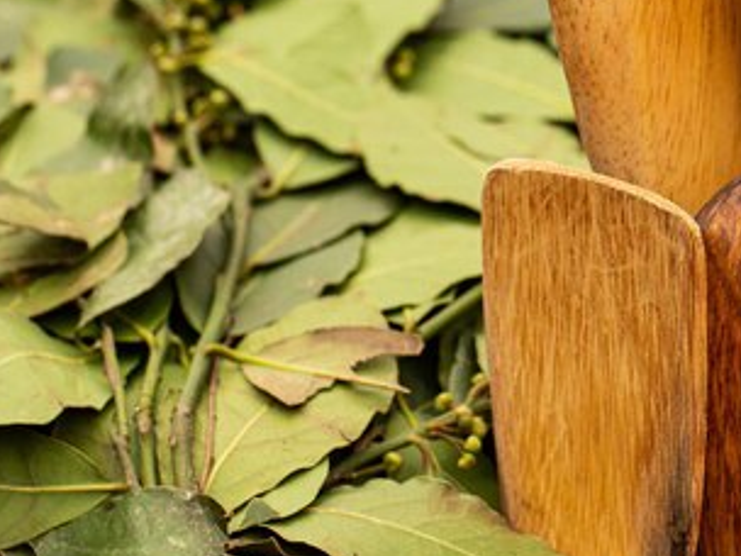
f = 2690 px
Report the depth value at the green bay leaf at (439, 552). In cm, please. The camera is 71.6 centimeters from the green bay leaf at (439, 552).
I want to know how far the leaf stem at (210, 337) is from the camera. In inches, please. Around 31.1 inches.
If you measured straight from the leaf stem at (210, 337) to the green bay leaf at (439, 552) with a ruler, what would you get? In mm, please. approx 117 millimeters
